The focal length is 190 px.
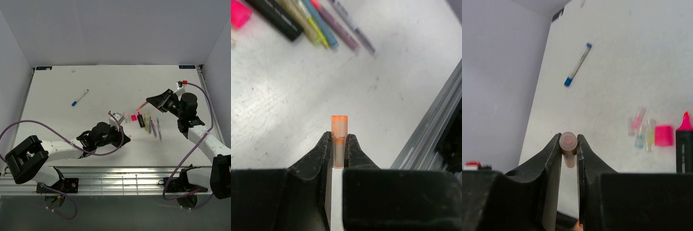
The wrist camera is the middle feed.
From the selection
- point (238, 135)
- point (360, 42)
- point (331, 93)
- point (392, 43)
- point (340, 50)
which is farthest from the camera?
point (392, 43)

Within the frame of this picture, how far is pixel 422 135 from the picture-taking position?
32.2 centimetres

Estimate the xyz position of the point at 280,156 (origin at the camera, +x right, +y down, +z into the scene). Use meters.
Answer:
(-0.072, 0.045, 0.207)

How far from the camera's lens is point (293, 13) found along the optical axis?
23.9 centimetres

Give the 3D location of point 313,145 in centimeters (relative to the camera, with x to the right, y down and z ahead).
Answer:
(-3.9, 3.6, 22.7)

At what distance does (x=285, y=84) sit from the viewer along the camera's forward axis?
0.225m

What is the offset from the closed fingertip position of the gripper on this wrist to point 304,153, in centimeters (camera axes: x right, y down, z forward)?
(-4.4, 2.6, 7.1)

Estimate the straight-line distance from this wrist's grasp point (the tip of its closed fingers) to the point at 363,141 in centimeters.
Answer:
11.7

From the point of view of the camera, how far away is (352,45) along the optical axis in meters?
0.279

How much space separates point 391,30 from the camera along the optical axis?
335 millimetres

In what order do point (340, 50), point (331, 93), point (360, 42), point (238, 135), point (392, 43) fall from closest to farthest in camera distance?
point (238, 135), point (331, 93), point (340, 50), point (360, 42), point (392, 43)

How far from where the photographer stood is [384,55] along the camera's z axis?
314 millimetres

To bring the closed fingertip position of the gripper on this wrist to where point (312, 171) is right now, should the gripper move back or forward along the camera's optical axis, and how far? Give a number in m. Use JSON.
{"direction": "back", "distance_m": 0.073}

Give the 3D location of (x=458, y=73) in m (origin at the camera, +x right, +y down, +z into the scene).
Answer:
(0.252, -0.093, 0.418)

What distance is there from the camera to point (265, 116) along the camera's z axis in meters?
0.207

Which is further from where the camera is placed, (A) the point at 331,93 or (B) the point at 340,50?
(B) the point at 340,50

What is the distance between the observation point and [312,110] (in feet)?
0.771

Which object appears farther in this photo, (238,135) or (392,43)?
(392,43)

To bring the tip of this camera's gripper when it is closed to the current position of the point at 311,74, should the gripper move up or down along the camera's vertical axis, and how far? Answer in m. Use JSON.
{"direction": "up", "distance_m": 0.070}

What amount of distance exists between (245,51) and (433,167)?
0.327 metres

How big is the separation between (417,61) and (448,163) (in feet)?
0.641

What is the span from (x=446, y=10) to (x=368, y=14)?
25.1 cm

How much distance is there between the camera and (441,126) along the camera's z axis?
0.350m

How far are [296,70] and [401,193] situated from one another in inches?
8.92

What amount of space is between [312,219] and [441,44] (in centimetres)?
44.4

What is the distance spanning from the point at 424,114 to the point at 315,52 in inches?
8.40
